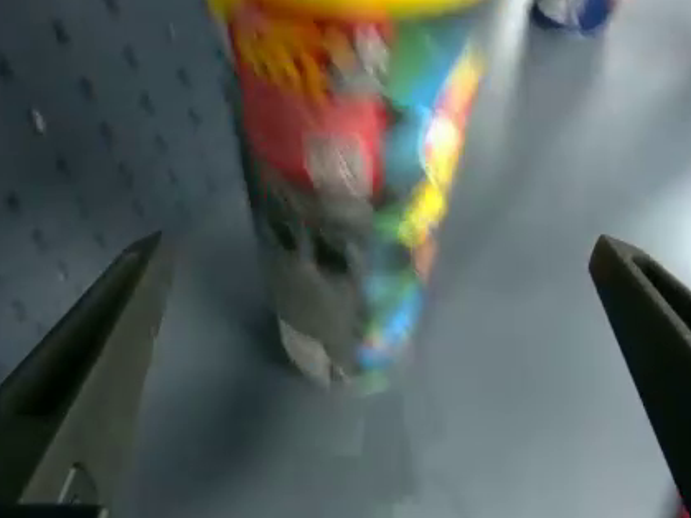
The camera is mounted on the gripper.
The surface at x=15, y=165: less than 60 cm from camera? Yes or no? yes
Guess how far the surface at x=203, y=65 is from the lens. 28.2 cm.
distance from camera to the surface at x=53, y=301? I'd say 27.4 cm.
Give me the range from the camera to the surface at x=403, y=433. Roughly 25.3 cm.
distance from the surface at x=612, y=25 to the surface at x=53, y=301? Just about 46.4 cm.
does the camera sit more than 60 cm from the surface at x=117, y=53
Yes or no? no
